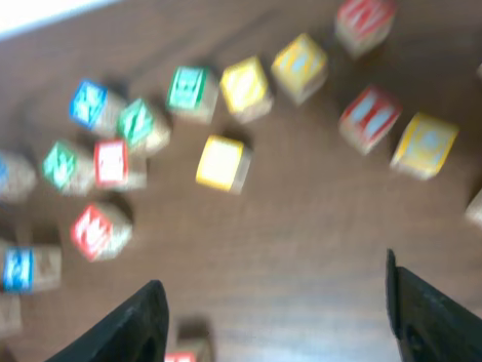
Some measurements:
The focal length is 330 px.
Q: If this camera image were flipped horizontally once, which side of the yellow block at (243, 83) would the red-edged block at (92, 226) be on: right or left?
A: Right
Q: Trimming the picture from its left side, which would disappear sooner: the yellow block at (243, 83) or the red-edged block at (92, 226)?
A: The red-edged block
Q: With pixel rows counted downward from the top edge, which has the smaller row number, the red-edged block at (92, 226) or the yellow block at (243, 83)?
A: The yellow block
